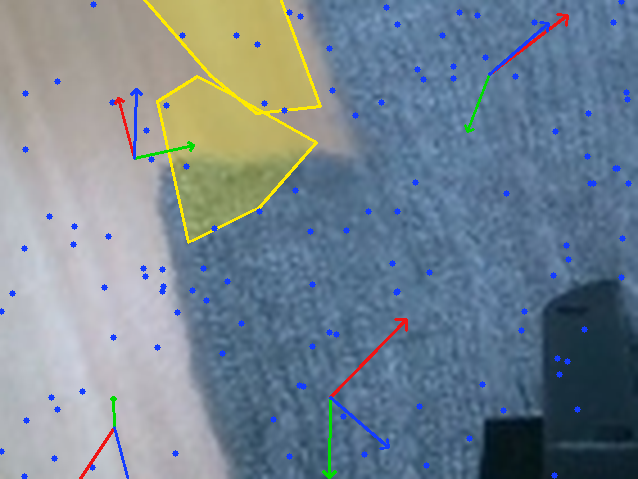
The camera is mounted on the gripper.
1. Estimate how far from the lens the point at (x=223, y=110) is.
It's roughly 0.189 metres from the lens.
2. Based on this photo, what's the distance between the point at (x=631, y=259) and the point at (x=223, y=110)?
Looks like 0.111 metres.
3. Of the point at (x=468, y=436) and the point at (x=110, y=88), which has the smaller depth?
The point at (x=468, y=436), by the look of it.
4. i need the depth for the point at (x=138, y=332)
I'd say 0.179 metres.
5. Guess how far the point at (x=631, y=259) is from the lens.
Its depth is about 0.091 metres.
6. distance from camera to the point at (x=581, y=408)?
0.071 metres or so.
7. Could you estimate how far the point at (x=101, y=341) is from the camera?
Somewhere near 0.180 metres.
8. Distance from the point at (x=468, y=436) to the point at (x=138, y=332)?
Close to 0.097 metres.
